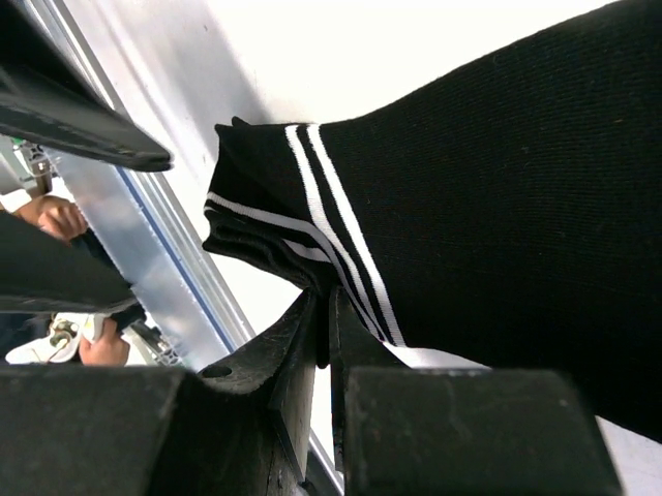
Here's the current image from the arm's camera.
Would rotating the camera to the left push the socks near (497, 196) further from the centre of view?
yes

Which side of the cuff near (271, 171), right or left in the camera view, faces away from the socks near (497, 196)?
left

